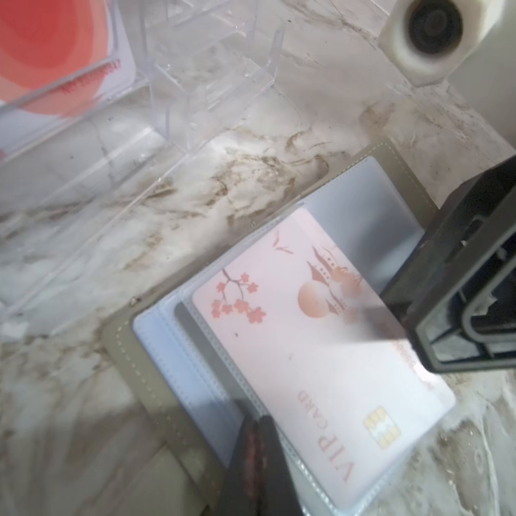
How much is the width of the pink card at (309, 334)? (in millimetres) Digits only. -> 55
